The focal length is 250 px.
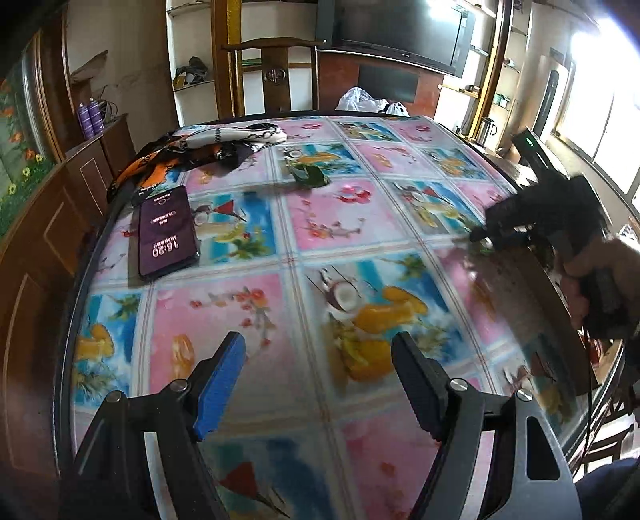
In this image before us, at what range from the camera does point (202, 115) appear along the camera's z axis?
3.762 feet

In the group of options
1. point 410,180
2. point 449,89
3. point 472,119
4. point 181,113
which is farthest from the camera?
point 472,119

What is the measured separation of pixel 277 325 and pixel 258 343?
0.87 inches

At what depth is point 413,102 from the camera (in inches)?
60.34

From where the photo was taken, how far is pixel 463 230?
0.29 metres

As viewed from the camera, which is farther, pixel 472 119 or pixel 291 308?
pixel 472 119

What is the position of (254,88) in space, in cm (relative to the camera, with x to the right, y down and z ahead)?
(-39.4, -109.9, 116.4)

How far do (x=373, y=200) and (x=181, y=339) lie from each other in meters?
0.28

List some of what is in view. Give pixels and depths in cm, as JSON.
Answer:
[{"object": "phone", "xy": [166, 232], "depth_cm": 24.9}]

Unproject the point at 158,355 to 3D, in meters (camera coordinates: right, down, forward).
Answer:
(-0.139, 0.075, 0.171)

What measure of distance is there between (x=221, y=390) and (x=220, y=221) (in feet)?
0.77

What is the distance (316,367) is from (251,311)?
75 mm

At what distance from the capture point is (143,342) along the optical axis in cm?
17.6

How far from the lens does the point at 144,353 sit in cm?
16.9

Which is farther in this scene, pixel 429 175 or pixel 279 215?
pixel 429 175

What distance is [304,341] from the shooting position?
0.19 m

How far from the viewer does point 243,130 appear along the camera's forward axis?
0.37m

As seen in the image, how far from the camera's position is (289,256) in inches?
9.74
